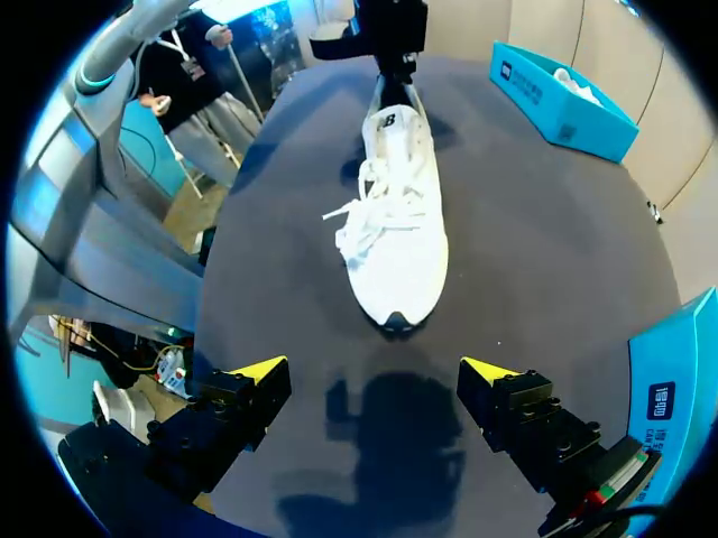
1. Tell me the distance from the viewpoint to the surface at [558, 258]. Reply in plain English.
The distance between the lens and the surface at [558, 258] is 24.9 centimeters.
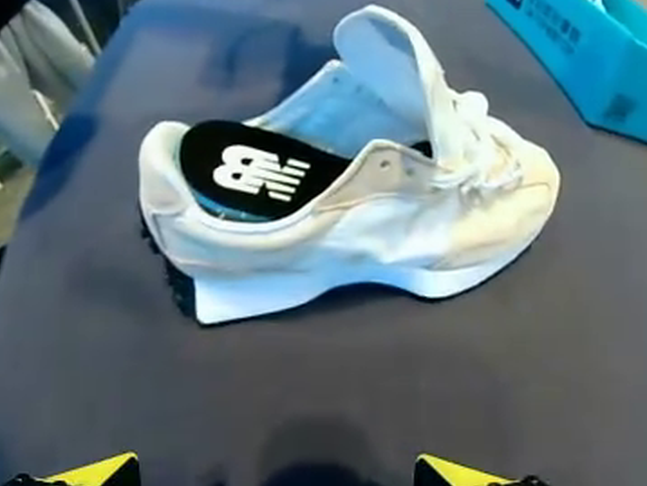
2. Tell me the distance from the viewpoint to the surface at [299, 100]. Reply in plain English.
The distance between the lens and the surface at [299, 100] is 21.4 centimeters.
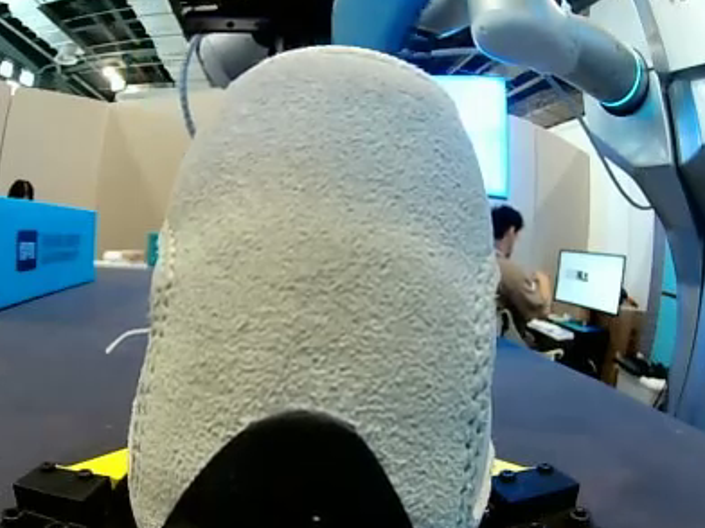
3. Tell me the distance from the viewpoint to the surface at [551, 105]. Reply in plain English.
The distance between the lens and the surface at [551, 105] is 352.9 centimeters.
